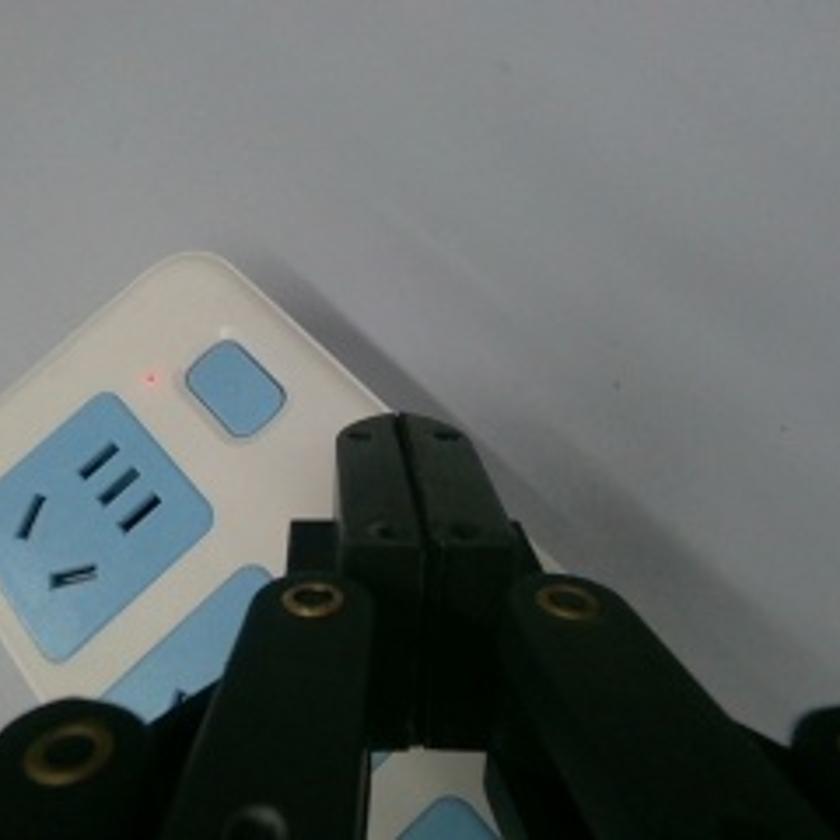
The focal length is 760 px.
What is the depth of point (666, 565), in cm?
12.7
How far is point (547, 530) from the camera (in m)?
0.134
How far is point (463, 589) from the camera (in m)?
0.075
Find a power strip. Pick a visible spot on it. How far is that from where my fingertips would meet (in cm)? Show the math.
Where the fingertips would meet: pixel (377, 478), depth ~ 11.2 cm
Power strip: pixel (124, 481), depth ~ 12.3 cm
Forward = object depth - fingertip depth = 12.3 - 11.2 = 1.1 cm
Right of the fingertips ~ -4.0 cm
Down from the fingertips ~ 0.1 cm
Straight-line distance = sqrt(forward**2 + right**2 + down**2) = sqrt(1.1**2 + (-4.0)**2 + 0.1**2) = 4.1 cm
